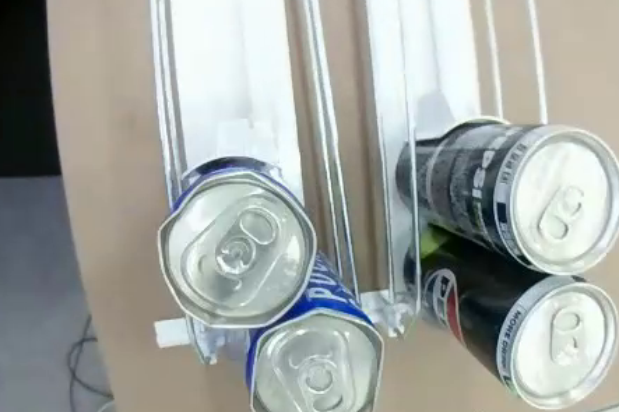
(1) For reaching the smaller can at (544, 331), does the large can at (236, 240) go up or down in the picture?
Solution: down
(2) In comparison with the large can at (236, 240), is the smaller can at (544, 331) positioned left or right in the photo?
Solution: right
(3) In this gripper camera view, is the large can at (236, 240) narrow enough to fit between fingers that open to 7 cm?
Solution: yes
